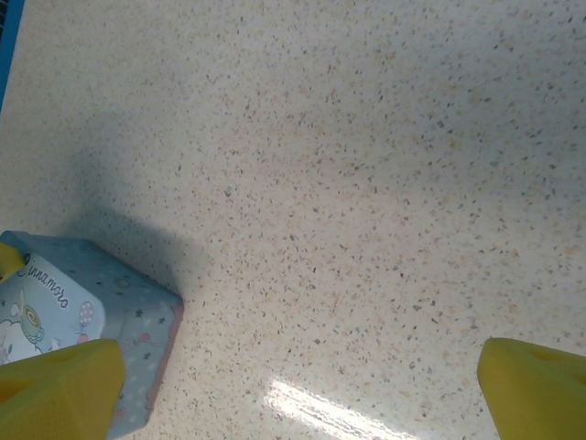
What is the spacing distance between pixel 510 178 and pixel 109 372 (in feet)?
0.69

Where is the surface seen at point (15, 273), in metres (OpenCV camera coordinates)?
(-0.234, 0.042, 0.297)

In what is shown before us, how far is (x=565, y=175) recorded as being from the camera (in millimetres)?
187

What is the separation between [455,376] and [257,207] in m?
0.17

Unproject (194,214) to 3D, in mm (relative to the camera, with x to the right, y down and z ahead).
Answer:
(-87, -8, 311)

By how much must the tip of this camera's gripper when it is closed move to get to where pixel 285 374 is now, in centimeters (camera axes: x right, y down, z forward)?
(-0.8, 7.1, 15.8)

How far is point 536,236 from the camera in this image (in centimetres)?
19.1

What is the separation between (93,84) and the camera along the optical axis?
16.23 inches

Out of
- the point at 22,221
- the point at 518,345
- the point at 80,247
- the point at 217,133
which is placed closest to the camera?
the point at 518,345

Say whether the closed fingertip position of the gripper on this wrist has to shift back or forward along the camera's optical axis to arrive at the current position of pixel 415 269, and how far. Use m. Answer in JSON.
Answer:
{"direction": "forward", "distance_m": 0.125}

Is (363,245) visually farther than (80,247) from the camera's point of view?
No

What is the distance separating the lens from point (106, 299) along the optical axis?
0.25 metres

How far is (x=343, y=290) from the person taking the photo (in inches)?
9.39

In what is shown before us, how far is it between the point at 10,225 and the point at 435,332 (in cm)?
53.0

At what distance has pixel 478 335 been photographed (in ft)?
0.65

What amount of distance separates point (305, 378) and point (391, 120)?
7.19 inches

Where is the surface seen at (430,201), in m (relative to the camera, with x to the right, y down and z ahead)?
(0.083, -0.014, 0.219)

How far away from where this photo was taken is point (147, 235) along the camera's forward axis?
337mm

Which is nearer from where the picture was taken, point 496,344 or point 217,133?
point 496,344

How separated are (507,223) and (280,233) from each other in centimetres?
14.6

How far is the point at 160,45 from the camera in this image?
14.26 inches

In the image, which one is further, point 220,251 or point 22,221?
point 22,221

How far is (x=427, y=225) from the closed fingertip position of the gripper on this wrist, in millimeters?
152

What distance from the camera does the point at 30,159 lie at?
1.523 feet

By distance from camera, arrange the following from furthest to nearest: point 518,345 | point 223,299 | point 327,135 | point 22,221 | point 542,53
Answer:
point 22,221, point 223,299, point 327,135, point 542,53, point 518,345

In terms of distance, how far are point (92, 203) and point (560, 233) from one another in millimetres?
412

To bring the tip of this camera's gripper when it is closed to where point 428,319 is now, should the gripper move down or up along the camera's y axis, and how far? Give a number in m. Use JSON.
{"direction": "down", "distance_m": 0.022}
